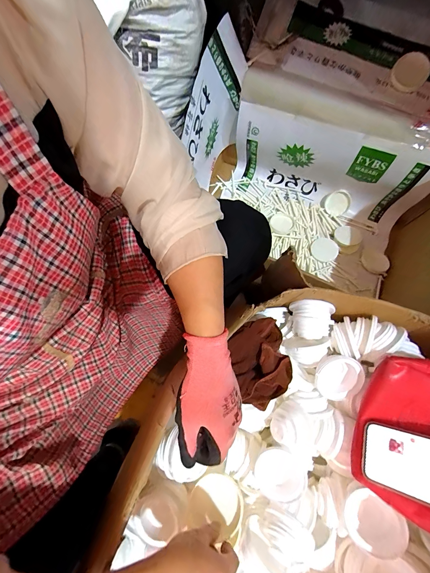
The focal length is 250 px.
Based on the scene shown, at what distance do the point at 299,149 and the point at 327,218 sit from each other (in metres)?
0.247

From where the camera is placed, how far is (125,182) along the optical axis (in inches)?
10.03

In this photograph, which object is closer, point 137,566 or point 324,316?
point 137,566

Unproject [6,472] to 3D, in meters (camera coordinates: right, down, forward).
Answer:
(-0.248, 0.220, 0.302)

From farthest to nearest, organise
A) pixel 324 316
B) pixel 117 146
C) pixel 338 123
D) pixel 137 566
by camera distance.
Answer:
pixel 338 123 > pixel 324 316 > pixel 137 566 > pixel 117 146

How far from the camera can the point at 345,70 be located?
0.635 metres

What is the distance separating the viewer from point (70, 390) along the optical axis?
0.373 metres

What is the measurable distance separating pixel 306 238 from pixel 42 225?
0.771 meters

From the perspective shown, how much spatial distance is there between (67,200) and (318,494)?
525mm

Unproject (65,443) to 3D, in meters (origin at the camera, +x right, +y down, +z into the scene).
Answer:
(-0.227, 0.239, 0.388)

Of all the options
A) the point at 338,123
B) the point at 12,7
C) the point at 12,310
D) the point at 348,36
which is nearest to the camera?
the point at 12,7

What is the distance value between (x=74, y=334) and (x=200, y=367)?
0.205 meters

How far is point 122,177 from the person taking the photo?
0.819 ft

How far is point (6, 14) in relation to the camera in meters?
0.136

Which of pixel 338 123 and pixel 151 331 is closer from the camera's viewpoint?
pixel 151 331

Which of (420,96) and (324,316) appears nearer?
(324,316)

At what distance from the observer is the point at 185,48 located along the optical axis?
0.495 meters

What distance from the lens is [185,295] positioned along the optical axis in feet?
0.966

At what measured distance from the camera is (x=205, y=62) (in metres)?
0.557

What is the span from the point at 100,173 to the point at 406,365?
1.461 feet

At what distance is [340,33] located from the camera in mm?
570

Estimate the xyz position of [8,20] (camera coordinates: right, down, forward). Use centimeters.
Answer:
(-11.2, -14.3, 13.7)

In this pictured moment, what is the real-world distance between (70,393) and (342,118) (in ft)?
2.817
